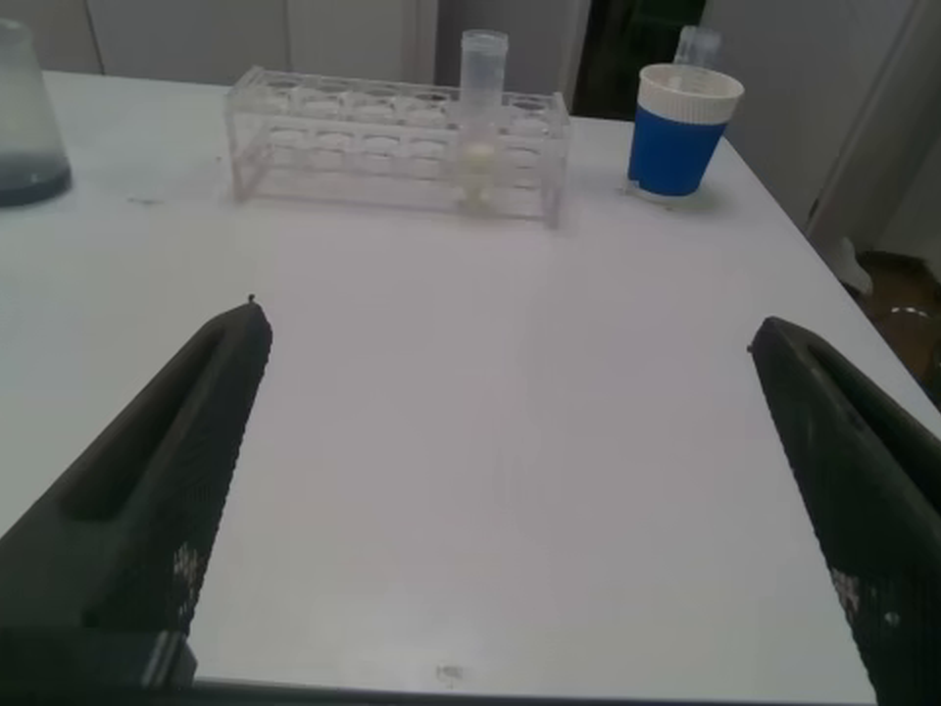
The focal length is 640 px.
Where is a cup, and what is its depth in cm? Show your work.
Position in the image: (687, 97)
Endpoints: (677, 196), (693, 67)
Span in pixels = √((693 − 677)² + (196 − 67)²) = 130 px
Actual span ≈ 9.7 cm
Depth = focal length × actual span / span in pixels = 640 × 9.7 / 130 = 47.8 cm
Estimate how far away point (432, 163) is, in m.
0.482
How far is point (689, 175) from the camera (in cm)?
49.9
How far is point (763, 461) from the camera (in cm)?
31.0
